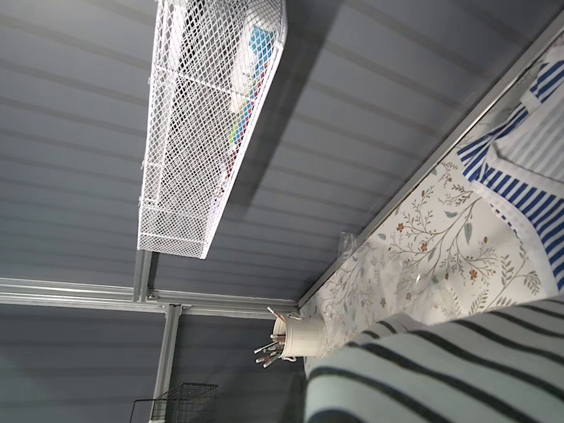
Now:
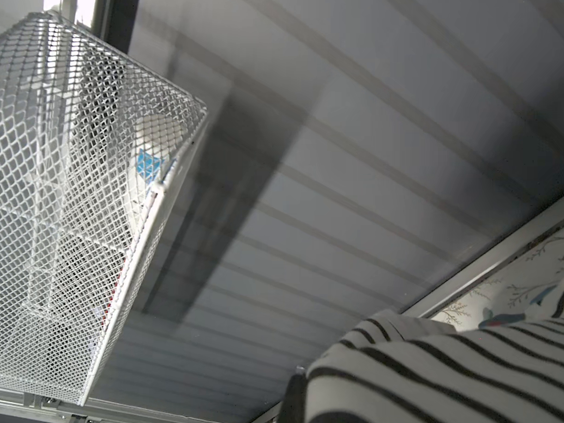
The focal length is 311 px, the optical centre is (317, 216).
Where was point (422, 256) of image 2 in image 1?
[436, 108]
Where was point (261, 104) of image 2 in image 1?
out of view
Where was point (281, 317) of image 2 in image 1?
[327, 187]
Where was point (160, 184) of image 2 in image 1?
[280, 42]
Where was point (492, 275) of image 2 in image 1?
[491, 109]
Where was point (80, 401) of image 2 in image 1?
[202, 255]
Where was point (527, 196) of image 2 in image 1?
[516, 36]
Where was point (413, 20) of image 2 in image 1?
out of view
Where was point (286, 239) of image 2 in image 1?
[330, 111]
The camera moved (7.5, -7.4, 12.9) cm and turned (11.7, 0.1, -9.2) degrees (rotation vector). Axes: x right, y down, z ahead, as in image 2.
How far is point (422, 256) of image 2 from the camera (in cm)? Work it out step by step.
Same point in image 1: (436, 108)
Lens distortion: small, but non-square pixels can throw off triangulation
Estimated depth ~ 39.8 cm
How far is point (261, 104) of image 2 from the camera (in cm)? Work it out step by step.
Same point in image 1: out of view, so can't triangulate
Estimated depth ~ 27.9 cm
